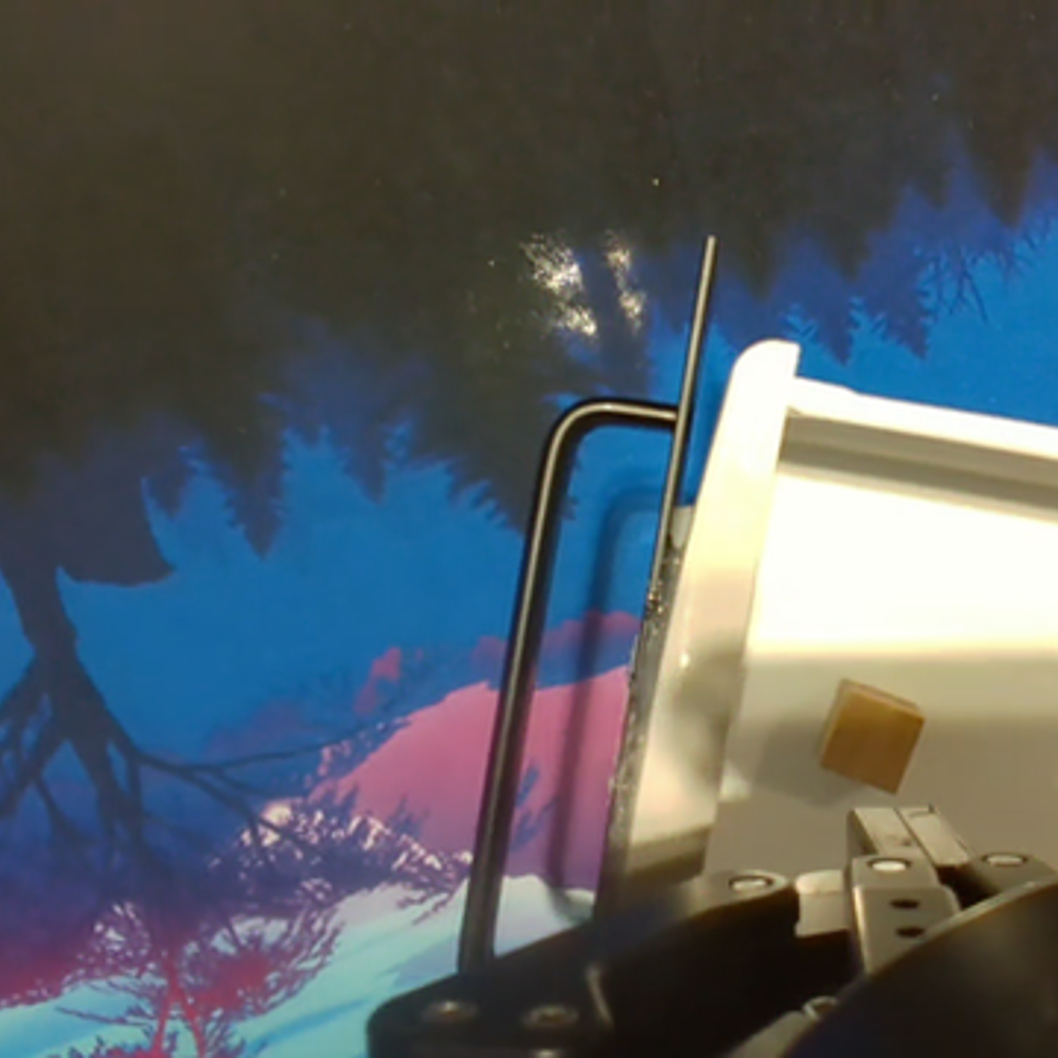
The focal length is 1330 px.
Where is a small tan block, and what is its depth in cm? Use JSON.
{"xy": [871, 736], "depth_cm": 31.4}
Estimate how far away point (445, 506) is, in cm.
42.5
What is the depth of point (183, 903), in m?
0.429
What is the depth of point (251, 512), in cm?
42.2
